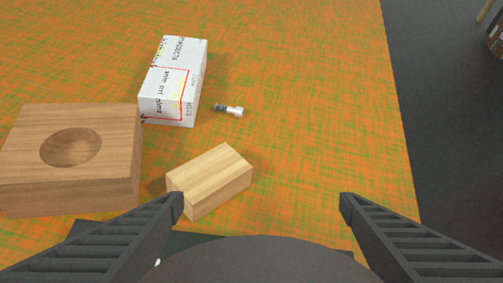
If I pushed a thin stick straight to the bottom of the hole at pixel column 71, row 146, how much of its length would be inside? 1.2 cm
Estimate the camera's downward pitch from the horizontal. 44°
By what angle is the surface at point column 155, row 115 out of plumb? 0°
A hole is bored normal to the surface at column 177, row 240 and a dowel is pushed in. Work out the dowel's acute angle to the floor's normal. 0°
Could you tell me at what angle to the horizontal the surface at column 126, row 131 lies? 0°
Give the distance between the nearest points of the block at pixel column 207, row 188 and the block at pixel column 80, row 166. 1.8 cm
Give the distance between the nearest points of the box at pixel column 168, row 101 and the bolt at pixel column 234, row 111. 1.5 cm
